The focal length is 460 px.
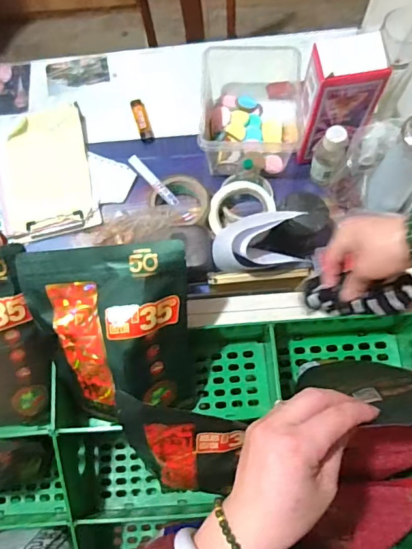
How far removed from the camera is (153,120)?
0.812m

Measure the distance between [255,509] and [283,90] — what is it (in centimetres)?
71.3

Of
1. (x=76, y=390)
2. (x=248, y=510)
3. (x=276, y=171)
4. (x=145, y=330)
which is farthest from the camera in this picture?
(x=276, y=171)

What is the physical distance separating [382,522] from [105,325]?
1.269ft

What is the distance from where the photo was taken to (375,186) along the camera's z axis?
71.8 cm

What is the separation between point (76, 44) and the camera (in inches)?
71.94

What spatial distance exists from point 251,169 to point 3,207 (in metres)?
0.411

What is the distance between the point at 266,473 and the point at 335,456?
0.190ft

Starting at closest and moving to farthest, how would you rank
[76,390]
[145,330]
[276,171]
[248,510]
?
[248,510] < [145,330] < [76,390] < [276,171]

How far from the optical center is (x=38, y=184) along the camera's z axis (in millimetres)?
771

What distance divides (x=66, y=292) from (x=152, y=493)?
309 mm

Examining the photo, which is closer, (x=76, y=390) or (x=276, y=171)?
(x=76, y=390)

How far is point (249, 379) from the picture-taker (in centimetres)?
55.9

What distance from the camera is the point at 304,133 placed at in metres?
0.725

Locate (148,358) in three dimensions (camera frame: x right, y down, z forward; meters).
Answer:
(-0.062, 0.091, 0.469)

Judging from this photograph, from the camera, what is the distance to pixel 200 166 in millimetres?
797

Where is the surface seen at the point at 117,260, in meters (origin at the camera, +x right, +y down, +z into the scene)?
(-0.083, -0.010, 0.420)

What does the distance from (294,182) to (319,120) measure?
140 mm

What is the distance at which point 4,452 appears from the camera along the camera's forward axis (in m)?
0.474

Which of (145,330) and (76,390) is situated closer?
(145,330)

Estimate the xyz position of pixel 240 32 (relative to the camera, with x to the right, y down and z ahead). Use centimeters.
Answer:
(11.9, -86.5, 173.8)

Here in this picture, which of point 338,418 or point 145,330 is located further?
point 145,330

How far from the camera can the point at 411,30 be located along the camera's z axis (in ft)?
2.258
